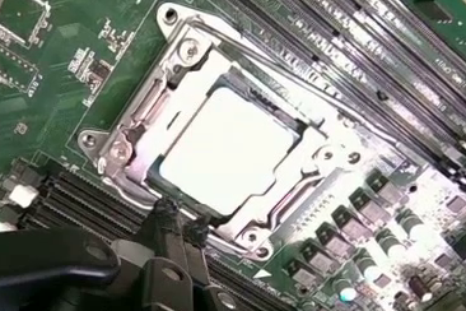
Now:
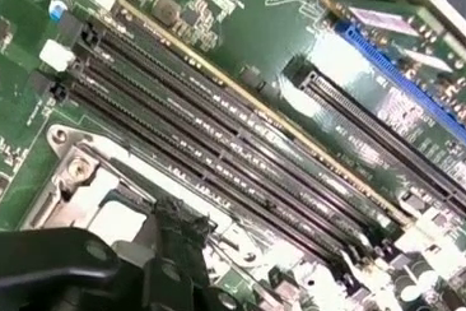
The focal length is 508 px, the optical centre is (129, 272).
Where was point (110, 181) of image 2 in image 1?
[221, 65]
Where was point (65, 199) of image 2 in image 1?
[171, 87]
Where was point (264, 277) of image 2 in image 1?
[363, 183]
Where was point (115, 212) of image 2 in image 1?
[224, 100]
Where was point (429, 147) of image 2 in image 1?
out of view
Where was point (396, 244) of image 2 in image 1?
out of view
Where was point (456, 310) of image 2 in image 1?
out of view
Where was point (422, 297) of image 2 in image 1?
out of view
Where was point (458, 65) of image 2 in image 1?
out of view
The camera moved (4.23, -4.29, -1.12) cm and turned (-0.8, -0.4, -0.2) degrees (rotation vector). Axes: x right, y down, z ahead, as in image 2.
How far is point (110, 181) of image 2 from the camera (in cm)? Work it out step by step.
Match in image 1: (221, 65)
Lens distortion: small
Corrected for the turn = (221, 65) rotated by (0.8, 0.4, 0.2) degrees = (226, 57)
Disparity in y = 57 − 181 = -124 px
Pixels from centre = 57 − 272 = -215 px
Depth = (focal length × move down − pixels from centre × move ahead) ÷ disparity = (508 × (-4.29) − (-215) × (-1.12)) ÷ (-124) = (-2179.32 − 240.8) ÷ (-124) = -2420.12 ÷ (-124) = 19.5 cm
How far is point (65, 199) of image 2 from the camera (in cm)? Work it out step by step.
Match in image 1: (171, 87)
Lens distortion: small
Corrected for the turn = (171, 87) rotated by (0.8, 0.4, 0.2) degrees = (175, 79)
Disparity in y = 79 − 199 = -120 px
Pixels from centre = 79 − 272 = -193 px
Depth = (focal length × move down − pixels from centre × move ahead) ÷ disparity = (508 × (-4.29) − (-193) × (-1.12)) ÷ (-120) = (-2179.32 − 216.16) ÷ (-120) = -2395.48 ÷ (-120) = 20.0 cm
